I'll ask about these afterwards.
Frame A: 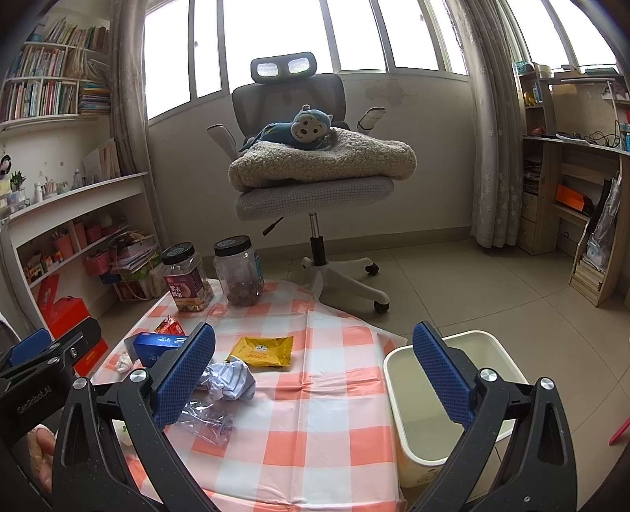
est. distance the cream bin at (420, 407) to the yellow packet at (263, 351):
36.8 centimeters
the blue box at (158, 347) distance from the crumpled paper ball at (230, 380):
13.2 centimeters
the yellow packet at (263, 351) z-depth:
42.3 centimeters
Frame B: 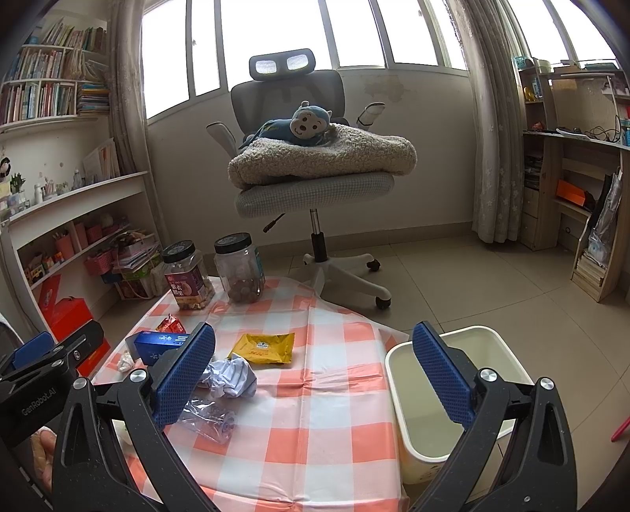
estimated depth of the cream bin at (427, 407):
42.8 centimeters
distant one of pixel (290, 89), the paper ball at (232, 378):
pixel (290, 89)
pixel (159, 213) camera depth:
129.4 centimeters
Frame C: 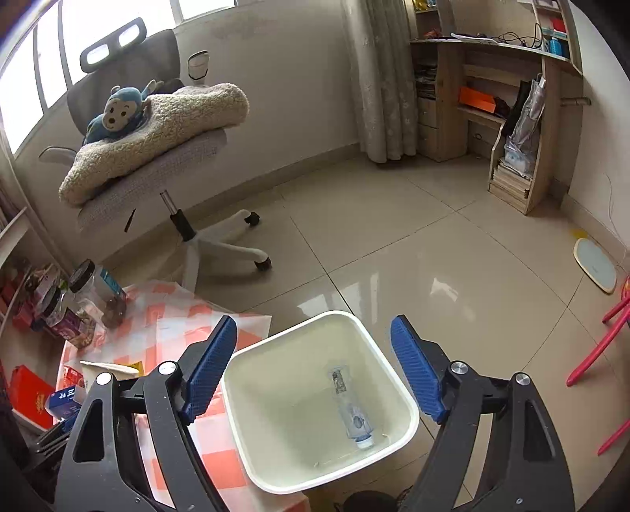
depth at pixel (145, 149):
40.1 centimeters
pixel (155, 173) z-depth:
43.3 centimeters
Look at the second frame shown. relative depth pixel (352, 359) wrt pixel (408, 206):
-99.7 centimeters
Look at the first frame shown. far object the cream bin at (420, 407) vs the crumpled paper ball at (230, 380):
the cream bin
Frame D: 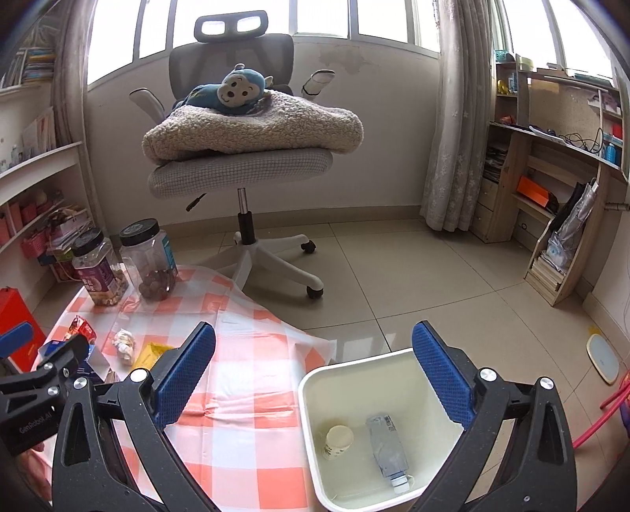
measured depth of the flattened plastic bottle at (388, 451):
36.8 centimeters
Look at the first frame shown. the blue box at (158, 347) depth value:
31.2 centimeters
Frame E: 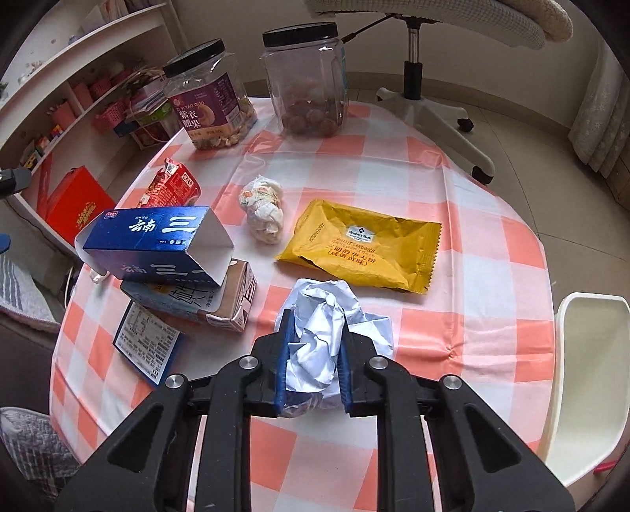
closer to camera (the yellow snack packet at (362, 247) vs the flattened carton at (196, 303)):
the flattened carton
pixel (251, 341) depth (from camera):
18.3 centimeters
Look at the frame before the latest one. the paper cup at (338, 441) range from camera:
37.6 centimeters
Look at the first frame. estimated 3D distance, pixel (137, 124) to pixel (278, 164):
124.4 centimeters
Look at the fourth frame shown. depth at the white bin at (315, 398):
33.4 centimeters
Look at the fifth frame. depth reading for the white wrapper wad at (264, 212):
20.7 centimeters
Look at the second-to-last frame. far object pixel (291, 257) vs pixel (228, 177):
pixel (291, 257)
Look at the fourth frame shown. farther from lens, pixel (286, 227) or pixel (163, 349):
pixel (286, 227)
